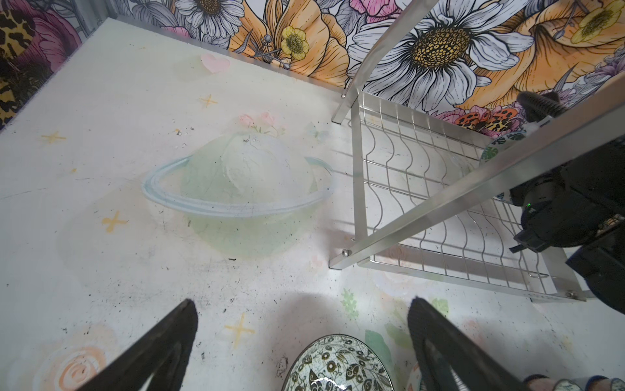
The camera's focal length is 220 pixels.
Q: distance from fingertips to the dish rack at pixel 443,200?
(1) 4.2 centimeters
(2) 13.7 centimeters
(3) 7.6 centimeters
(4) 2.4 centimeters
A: 2
